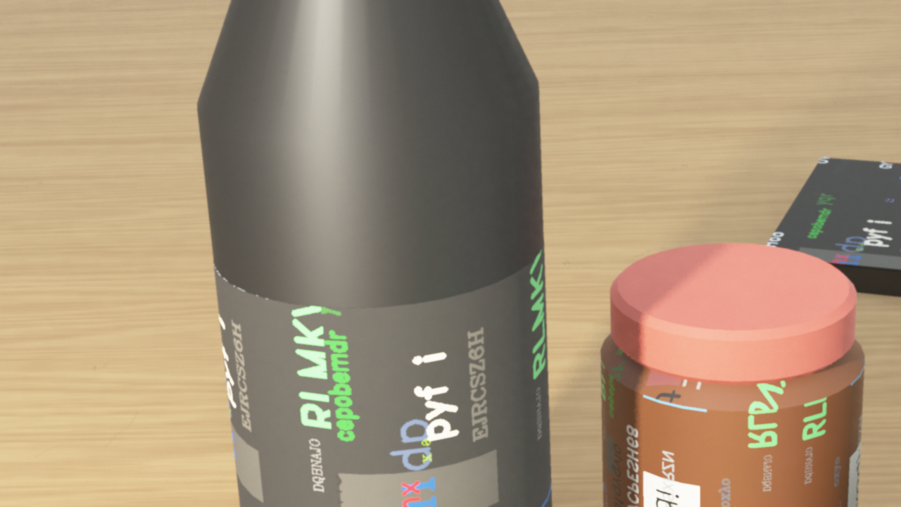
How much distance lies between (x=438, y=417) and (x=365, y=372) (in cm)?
1.9

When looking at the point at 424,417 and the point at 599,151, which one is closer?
the point at 424,417

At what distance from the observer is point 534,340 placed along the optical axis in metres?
0.36

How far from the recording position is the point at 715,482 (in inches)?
16.26

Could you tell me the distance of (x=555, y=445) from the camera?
0.59 m

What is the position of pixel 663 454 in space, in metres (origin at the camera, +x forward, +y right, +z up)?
(0.417, 0.055, -0.052)

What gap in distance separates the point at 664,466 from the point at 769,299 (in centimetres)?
5.1

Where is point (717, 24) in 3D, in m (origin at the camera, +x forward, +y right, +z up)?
(1.190, 0.197, 0.168)

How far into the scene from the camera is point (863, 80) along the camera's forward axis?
1.03 metres

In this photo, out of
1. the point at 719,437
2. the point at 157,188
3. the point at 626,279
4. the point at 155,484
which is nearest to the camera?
the point at 719,437

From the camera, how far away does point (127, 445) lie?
61.0 centimetres

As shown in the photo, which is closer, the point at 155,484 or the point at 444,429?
the point at 444,429

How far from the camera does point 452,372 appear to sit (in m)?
0.35

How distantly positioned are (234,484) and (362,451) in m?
0.24

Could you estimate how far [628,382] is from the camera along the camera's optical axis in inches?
16.57

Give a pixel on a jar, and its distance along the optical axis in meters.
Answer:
(731, 381), 0.405 meters

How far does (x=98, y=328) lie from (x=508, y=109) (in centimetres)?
41.9

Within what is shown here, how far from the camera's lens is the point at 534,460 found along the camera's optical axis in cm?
37.3
